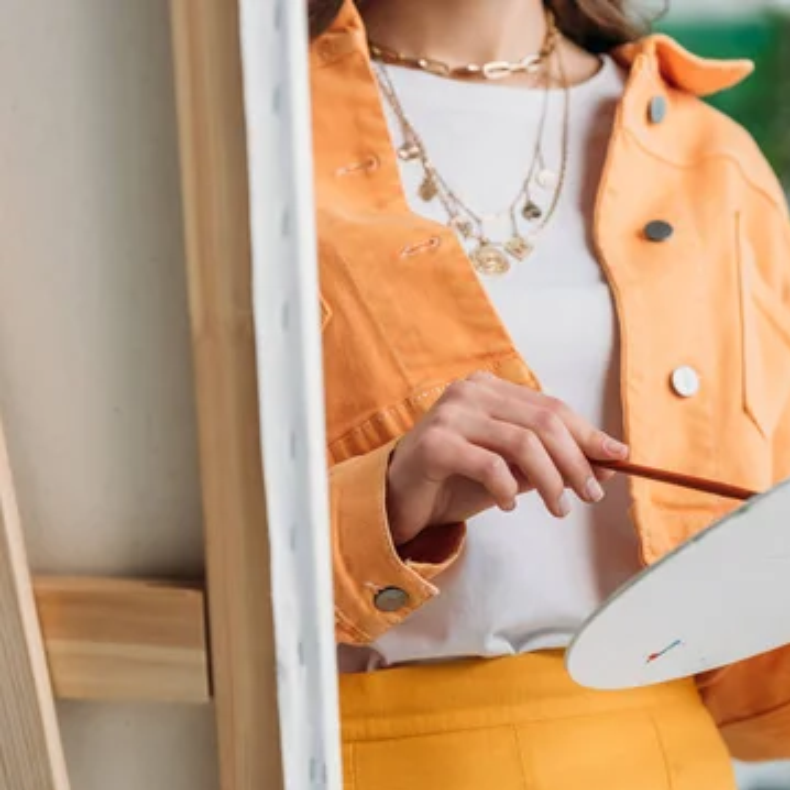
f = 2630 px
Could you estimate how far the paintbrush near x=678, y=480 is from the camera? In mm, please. 1393 mm
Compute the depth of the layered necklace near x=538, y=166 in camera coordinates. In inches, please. 65.0 in
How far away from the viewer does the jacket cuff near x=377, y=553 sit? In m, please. 1.439 m
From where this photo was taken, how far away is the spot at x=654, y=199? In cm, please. 165.2 cm
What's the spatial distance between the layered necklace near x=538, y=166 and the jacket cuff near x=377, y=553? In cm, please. 32.5 cm
